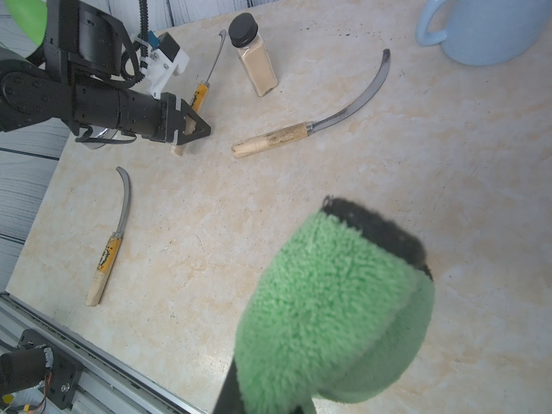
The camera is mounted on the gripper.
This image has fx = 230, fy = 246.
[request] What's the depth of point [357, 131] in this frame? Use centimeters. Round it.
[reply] Estimated at 35 cm.
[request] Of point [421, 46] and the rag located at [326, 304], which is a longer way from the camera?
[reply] Probably point [421, 46].
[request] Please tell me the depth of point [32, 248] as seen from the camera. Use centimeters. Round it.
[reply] Maybe 53 cm.
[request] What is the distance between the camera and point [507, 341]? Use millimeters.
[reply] Somewhere near 240 mm.
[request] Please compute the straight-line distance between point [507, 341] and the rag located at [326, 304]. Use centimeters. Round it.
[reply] They're about 30 cm apart.
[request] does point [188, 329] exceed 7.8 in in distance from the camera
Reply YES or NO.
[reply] YES
